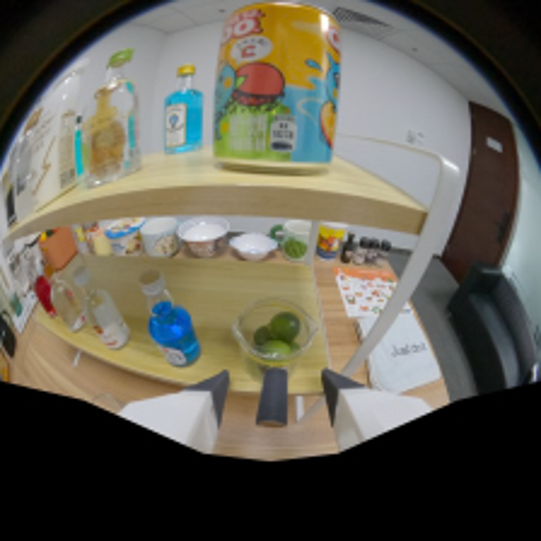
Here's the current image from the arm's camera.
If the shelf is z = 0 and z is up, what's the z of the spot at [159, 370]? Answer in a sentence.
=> It's 0.0 inches up.
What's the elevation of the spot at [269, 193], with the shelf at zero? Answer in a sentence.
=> It's 6.6 inches up.
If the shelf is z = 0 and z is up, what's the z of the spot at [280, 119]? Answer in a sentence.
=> It's 7.5 inches up.
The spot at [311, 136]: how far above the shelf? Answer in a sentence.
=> Its height is 7.3 inches.
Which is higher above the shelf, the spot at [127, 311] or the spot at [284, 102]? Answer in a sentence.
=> The spot at [284, 102] is higher.
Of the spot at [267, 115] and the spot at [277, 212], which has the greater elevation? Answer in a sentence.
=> It's the spot at [267, 115].
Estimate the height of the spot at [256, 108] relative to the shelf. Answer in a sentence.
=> Its height is 7.7 inches.
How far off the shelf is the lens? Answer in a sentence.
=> The camera is at 7.3 inches.
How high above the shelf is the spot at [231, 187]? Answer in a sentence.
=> Its height is 6.6 inches.
